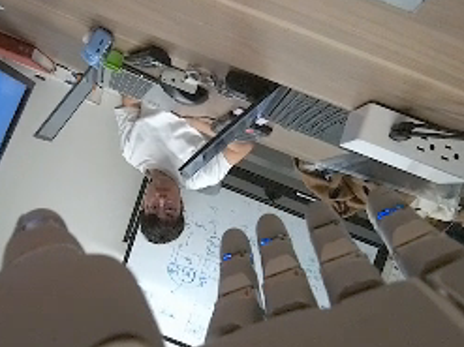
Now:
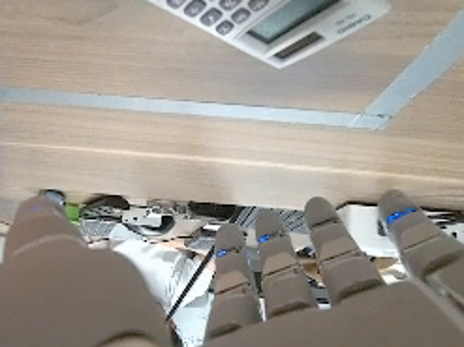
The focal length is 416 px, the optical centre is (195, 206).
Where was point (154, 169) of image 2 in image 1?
[204, 14]
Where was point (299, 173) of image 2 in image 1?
[335, 52]
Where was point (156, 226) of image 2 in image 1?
[191, 93]
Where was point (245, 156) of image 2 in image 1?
[290, 18]
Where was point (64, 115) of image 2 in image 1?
out of view
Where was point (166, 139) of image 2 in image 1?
out of view
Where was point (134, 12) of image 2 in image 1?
out of view
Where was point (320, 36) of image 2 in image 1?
out of view
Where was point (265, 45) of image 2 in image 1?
out of view
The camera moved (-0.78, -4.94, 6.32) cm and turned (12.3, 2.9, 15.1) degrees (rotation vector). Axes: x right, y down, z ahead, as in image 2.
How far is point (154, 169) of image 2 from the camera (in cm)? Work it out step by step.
Same point in image 1: (204, 14)
Lens distortion: small, but non-square pixels can throw off triangulation
Estimated depth ≈ 39.6 cm
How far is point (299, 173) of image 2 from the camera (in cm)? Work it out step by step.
Same point in image 1: (335, 52)
Lens distortion: small, but non-square pixels can throw off triangulation
Estimated depth ≈ 36.9 cm
